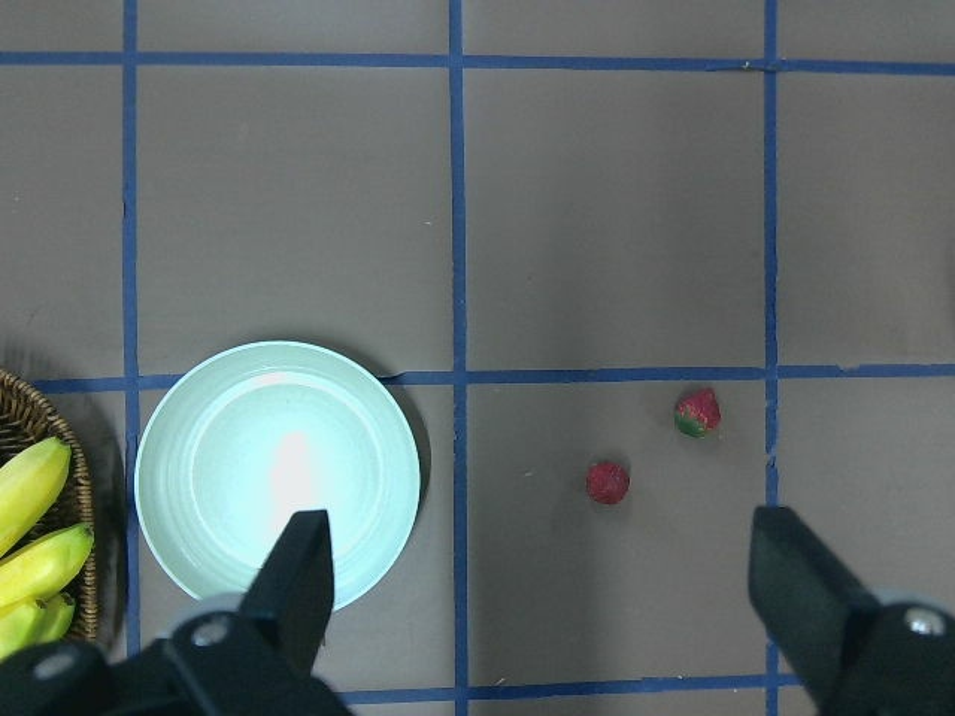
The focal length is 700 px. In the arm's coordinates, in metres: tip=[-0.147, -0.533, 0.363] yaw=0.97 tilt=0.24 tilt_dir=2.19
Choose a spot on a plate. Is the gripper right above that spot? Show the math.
Plate: at (276, 428)
Where the gripper would land: (477, 417)
Offset right in the image ≈ -0.145 m
Offset up in the image ≈ -0.006 m
Image right, in the arm's axes = (cos(yaw), sin(yaw)) = (cos(0.97), sin(0.97)) = (0.565, 0.825)
Image up, in the arm's axes = (-sin(yaw), cos(yaw)) = (-0.825, 0.565)
Move = offset right × image right + offset up × image up = -0.145 × (0.565, 0.825) + (-0.006) × (-0.825, 0.565) = (-0.077, -0.123) m
Goal = tip + move = (-0.147, -0.533) + (-0.077, -0.123) = (-0.224, -0.656) m
Distance to move = √((-0.077)² + (-0.123)²) = 0.145 m
Lined up (within 0.02 m)? 0.145 ≥ 0.02, so no
